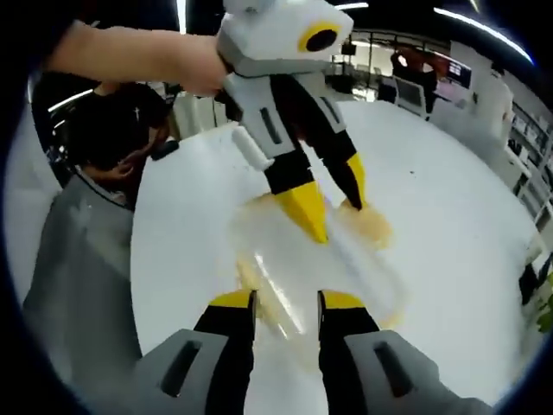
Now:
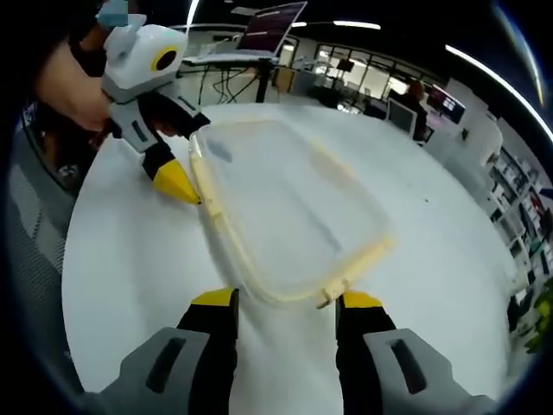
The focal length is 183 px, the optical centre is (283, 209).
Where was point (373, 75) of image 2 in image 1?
[379, 53]
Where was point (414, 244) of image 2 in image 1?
[386, 209]
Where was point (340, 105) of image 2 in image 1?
[354, 90]
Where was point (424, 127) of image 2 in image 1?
[435, 98]
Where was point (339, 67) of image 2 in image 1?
[343, 52]
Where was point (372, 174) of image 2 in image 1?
hidden
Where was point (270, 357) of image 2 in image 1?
[262, 281]
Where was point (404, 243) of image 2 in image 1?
[375, 209]
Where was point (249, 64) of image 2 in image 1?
hidden
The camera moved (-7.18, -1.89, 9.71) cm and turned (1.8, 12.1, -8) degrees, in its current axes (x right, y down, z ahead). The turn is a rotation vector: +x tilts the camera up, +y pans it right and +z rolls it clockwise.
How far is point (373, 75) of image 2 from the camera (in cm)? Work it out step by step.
Match in image 1: (379, 53)
Lens distortion: too large to triangulate
Depth ≈ 385.6 cm
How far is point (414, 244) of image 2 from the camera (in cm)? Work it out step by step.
Match in image 1: (386, 209)
Lens distortion: too large to triangulate
Depth ≈ 20.4 cm
